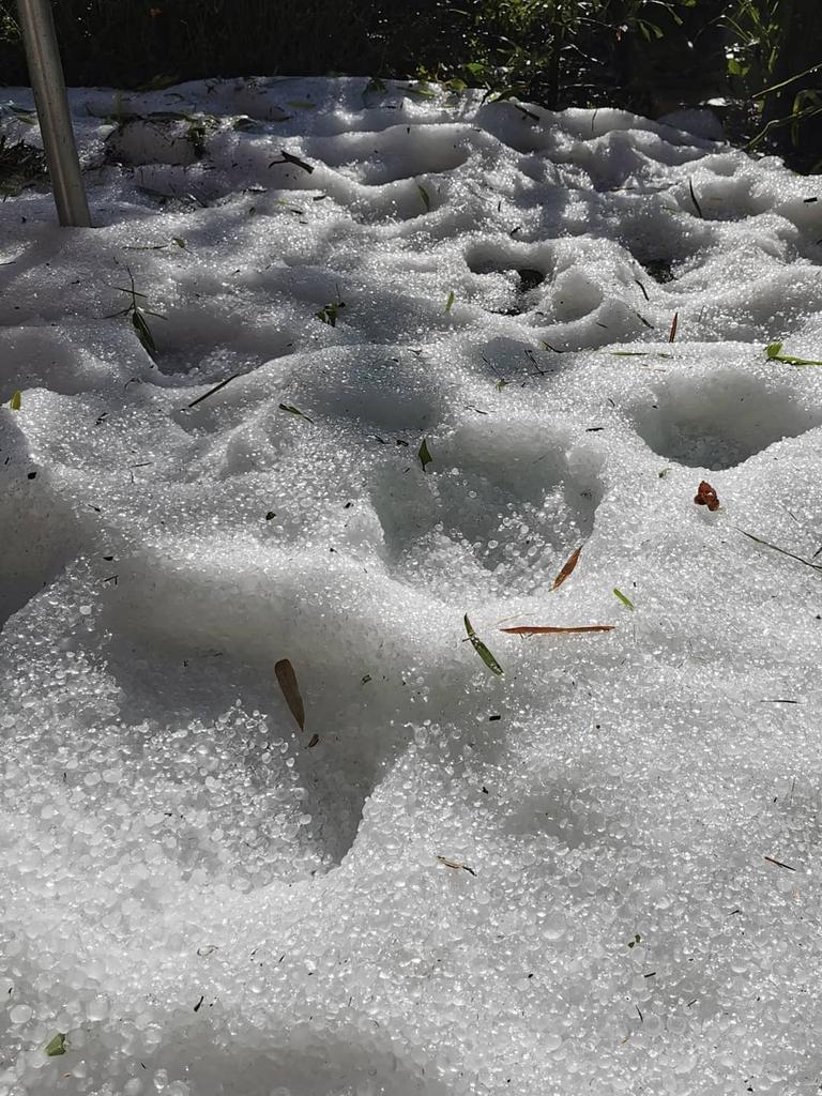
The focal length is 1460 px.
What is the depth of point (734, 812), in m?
0.77
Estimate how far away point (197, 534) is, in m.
0.91
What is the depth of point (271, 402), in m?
1.03
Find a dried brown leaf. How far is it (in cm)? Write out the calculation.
Position in the image: (290, 690)
Opposite edges: (280, 658), (303, 730)
Size in the image = sqrt((303 - 280)^2 + (730 - 658)^2) = 76 px
Actual size: about 4.4 cm
Depth = focal length * actual size / size in the image = 1460 * 4.4 / 76 = 84.5 cm
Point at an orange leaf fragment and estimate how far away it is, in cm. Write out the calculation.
Position in the image: (556, 630)
Opposite edges: (500, 630), (614, 627)
Size in the image = sqrt((614 - 500)^2 + (630 - 627)^2) = 114 px
Actual size: about 6.8 cm
Depth = focal length * actual size / size in the image = 1460 * 6.8 / 114 = 87.1 cm
